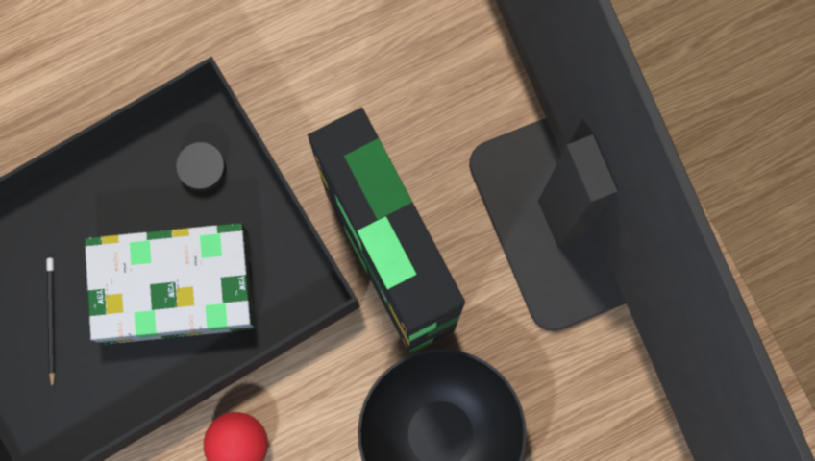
the ball near (235, 439) distance from the box near (169, 283): 0.17 m.
camera range to the cylinder near (201, 167): 1.44 m.
the ball near (235, 439) range from camera: 1.36 m.
camera-to-box near (169, 283) distance: 1.39 m.
the spot at (799, 179) distance from lens: 2.39 m.
camera proximity the spot at (789, 31) vs the spot at (471, 364): The spot at (471, 364).
estimated 3D distance, the spot at (471, 364) to the cylinder near (201, 167): 0.36 m.
